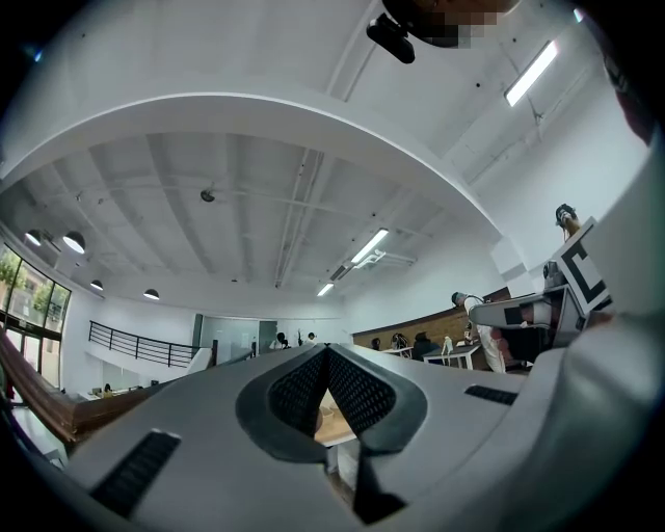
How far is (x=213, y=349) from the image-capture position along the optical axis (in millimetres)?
4023

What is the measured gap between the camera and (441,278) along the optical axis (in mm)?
2818

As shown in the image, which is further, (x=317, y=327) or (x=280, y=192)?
(x=317, y=327)

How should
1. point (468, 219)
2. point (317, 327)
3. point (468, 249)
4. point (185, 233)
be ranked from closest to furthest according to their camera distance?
point (468, 219), point (468, 249), point (185, 233), point (317, 327)

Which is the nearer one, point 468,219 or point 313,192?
point 468,219

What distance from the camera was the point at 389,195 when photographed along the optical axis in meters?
2.54

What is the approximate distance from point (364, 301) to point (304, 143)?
5125mm

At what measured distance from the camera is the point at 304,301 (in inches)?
237.20

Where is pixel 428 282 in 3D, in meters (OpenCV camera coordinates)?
(2.204, 0.335, 3.102)

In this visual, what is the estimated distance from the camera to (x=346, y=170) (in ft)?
7.00

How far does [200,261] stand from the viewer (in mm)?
3901

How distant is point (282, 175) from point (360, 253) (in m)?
2.02

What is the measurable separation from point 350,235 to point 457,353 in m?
2.94

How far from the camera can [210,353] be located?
151.09 inches

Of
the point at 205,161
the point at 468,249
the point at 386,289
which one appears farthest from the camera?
the point at 386,289

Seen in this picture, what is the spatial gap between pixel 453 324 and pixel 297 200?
12.498 feet

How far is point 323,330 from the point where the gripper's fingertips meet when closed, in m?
6.24

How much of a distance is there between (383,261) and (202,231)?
425.4 centimetres

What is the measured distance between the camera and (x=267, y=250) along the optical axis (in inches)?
155.33

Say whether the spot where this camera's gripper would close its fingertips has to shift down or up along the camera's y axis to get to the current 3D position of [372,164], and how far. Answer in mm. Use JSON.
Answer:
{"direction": "up", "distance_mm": 687}

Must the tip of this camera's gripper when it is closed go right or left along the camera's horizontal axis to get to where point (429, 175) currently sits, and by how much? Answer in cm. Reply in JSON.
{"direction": "right", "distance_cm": 69.4}

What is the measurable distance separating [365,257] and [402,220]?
108.1cm

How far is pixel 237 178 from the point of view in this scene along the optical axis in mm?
2106

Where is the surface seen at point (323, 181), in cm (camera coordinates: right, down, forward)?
(-7.4, -127.8, 215.5)

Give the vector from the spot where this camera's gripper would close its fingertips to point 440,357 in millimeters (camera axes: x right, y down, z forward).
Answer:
(1526, 1203, 1597)

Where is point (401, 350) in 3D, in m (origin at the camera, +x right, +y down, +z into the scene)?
(1.705, 1.963, 3.212)

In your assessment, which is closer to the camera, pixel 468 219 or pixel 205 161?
pixel 468 219
